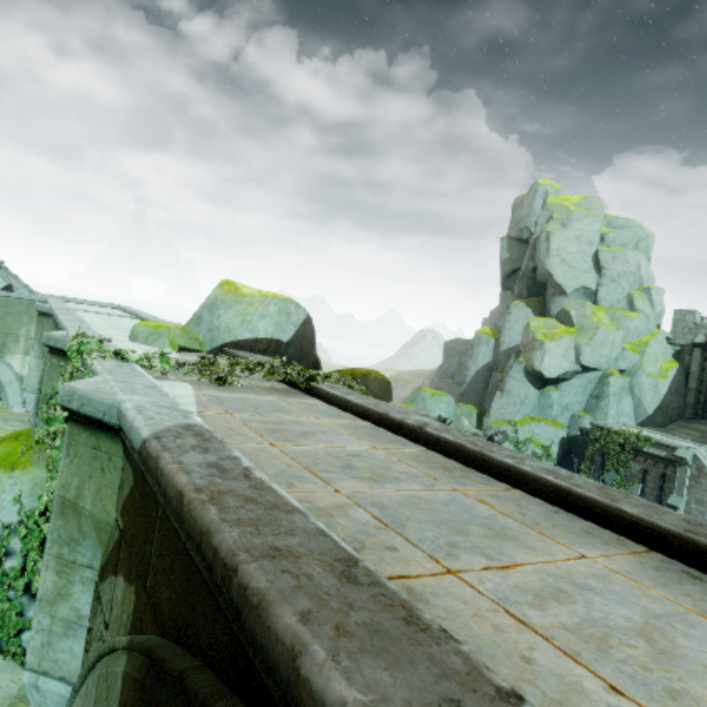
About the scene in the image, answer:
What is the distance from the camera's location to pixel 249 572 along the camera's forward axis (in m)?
2.39

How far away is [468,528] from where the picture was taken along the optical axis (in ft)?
13.8

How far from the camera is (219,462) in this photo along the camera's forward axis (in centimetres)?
383

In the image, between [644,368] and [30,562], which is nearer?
[30,562]

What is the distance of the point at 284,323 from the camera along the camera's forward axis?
44.4 ft

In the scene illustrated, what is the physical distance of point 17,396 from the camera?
2186 centimetres

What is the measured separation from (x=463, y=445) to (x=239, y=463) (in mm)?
3089

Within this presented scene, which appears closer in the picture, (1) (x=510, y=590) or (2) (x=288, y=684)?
(2) (x=288, y=684)

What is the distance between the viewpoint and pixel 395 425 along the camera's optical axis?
23.5 feet

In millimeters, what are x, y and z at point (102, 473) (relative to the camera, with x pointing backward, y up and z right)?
(-5412, -1219, -2584)

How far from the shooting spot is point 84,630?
18.6ft

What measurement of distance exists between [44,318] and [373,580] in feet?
60.4

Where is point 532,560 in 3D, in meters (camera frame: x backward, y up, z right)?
(-3.84, -1.36, 1.17)

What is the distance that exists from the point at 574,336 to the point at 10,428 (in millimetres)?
31944

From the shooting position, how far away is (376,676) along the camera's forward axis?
1890mm

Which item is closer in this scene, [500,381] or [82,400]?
[82,400]

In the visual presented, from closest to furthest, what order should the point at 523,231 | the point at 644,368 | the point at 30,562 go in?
the point at 30,562 → the point at 644,368 → the point at 523,231

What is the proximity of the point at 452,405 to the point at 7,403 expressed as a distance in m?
28.1

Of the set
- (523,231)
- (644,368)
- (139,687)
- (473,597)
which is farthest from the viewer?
(523,231)

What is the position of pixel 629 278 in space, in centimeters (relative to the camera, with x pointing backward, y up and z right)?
(-3824, 535, 1876)

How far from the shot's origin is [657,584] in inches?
153

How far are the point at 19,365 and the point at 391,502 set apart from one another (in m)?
22.7

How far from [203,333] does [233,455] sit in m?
9.79
